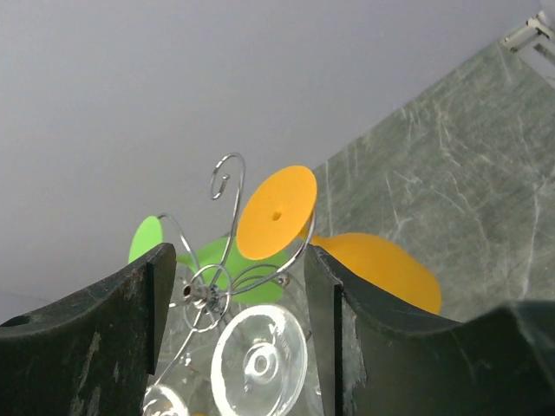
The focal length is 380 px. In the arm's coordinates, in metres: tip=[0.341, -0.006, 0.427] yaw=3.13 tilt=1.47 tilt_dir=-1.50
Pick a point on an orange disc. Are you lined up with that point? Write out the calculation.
Orange disc: pixel (278, 208)
Spot straight below the gripper: (506, 375)
Gap right in the image: about -0.041 m
Gap up in the image: about 0.076 m
Image right, in the arm's axes = (cos(yaw), sin(yaw)) = (cos(3.13), sin(3.13)) = (-1.000, 0.012)
Image up, in the arm's axes = (-sin(yaw), cos(yaw)) = (-0.012, -1.000)
Move = gap right * image right + gap up * image up = -0.041 * (-1.000, 0.012) + 0.076 * (-0.012, -1.000) = (0.040, -0.076) m
Goal = tip + move = (0.341, -0.006) + (0.040, -0.076) = (0.381, -0.082) m
Length of the move = sqrt(0.040^2 + (-0.076)^2) = 0.086 m
Lined up (within 0.02 m)? 0.086 >= 0.02, so no
